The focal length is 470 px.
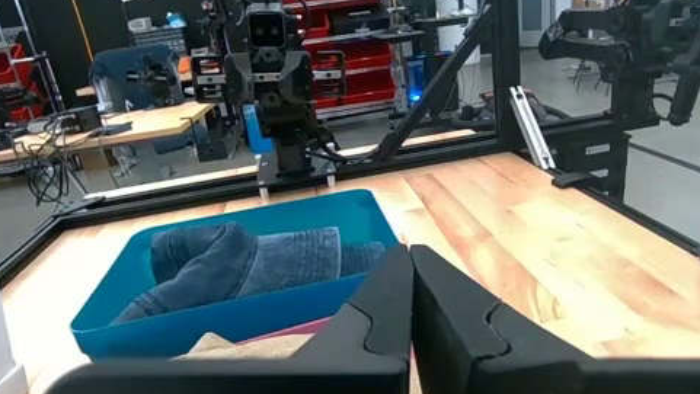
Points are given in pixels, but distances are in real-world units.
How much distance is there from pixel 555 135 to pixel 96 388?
865mm

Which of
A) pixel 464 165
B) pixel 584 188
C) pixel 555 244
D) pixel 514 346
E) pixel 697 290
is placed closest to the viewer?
pixel 514 346

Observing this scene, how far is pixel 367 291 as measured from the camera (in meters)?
0.080

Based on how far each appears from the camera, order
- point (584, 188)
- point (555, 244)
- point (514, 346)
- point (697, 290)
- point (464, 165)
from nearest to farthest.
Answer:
point (514, 346)
point (697, 290)
point (555, 244)
point (584, 188)
point (464, 165)

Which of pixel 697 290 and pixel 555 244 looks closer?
pixel 697 290

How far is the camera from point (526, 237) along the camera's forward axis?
0.520 m

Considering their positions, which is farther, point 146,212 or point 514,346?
point 146,212

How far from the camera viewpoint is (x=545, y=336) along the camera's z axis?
0.211 feet

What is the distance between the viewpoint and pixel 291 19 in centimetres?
56.8

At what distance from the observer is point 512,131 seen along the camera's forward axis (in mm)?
784

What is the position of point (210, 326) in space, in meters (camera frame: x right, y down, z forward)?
(-0.101, 0.094, 0.348)

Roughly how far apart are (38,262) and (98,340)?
1.348 ft

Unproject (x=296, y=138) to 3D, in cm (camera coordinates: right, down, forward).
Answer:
(-8.5, -9.3, 75.7)

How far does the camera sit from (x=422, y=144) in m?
0.834

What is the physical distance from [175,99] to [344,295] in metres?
2.888

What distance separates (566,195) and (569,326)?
0.267m

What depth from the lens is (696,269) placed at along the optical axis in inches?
16.70

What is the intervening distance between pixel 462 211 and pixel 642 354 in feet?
0.945

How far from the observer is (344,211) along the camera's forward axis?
20.70 inches

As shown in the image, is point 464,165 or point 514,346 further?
point 464,165

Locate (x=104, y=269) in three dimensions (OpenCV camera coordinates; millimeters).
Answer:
(-315, 93, 616)

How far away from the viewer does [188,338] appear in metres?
0.349

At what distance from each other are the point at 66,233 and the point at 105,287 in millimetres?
418
